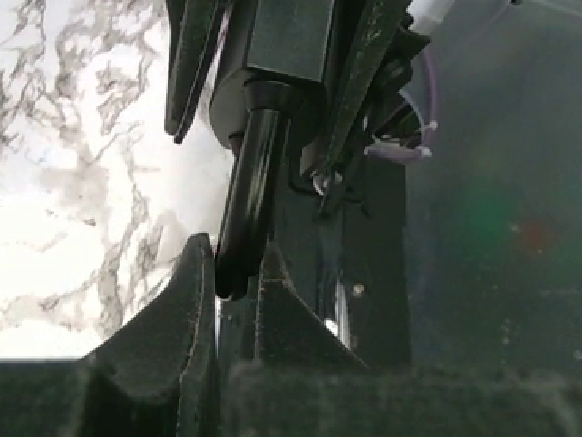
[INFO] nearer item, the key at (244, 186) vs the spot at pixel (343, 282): key at (244, 186)
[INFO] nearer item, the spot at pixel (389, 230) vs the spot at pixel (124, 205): spot at pixel (124, 205)
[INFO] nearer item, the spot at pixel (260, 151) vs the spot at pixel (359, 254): spot at pixel (260, 151)
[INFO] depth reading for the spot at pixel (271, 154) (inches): 5
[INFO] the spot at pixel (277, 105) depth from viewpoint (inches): 5
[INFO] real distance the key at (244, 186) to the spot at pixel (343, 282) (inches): 16
